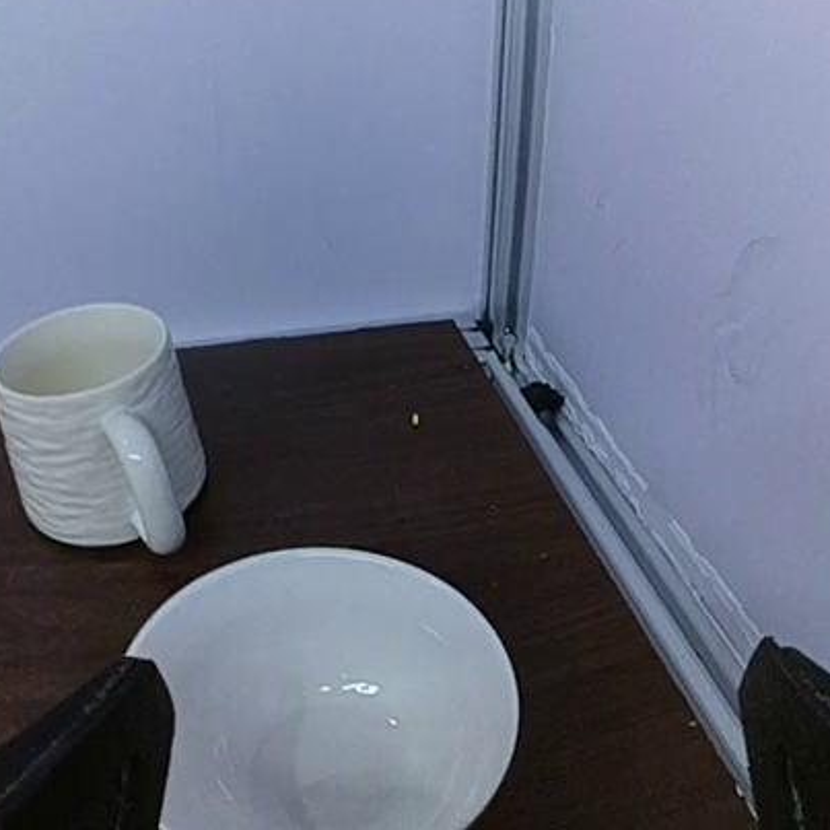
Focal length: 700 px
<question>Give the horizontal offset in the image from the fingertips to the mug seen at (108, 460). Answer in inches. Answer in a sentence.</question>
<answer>The horizontal offset in the image from the tool tip to the mug seen at (108, 460) is 5.8 in left.</answer>
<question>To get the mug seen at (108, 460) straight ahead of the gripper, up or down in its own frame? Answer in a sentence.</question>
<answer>In the gripper's frame, the vertical direction toward the mug seen at (108, 460) is down.</answer>
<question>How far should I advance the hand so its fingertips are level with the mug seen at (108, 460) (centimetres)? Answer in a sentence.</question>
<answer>Along the tool axis, the mug seen at (108, 460) sits beyond the tool tip by 16.8 cm.</answer>
